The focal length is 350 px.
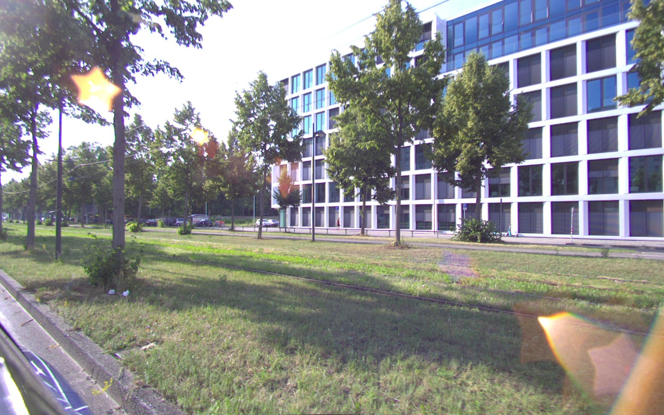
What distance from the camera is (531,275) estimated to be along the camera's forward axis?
26.5 feet

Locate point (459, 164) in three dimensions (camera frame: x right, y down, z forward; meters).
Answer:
(8.20, -2.52, 21.30)

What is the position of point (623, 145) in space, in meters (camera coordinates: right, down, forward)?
(24.02, -4.78, 27.97)

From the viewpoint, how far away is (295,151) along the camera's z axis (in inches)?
814

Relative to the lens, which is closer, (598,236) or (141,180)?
(598,236)

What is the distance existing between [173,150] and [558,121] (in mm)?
33531

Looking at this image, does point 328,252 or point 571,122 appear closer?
point 328,252

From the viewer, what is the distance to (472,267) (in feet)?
31.6

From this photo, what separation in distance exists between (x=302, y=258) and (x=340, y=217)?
35.5 m

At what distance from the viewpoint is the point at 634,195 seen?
2744 cm

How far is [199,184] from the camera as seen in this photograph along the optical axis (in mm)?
47819

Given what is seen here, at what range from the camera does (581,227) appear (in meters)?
29.7

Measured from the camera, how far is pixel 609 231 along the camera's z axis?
2865 cm

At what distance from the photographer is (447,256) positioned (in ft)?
39.9

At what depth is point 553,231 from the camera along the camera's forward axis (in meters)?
31.2

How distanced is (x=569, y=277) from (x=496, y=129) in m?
16.1

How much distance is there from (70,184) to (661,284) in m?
55.5

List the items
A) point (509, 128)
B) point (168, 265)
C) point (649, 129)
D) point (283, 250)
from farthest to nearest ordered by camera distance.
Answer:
point (649, 129)
point (509, 128)
point (283, 250)
point (168, 265)

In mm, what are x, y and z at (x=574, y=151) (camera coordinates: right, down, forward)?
(21796, -4715, 30386)

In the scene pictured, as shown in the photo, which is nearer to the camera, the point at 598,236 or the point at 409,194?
the point at 598,236

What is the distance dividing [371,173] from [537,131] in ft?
57.1

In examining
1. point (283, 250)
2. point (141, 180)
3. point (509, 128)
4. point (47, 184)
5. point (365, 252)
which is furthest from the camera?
point (47, 184)

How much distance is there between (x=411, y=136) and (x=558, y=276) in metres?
9.01
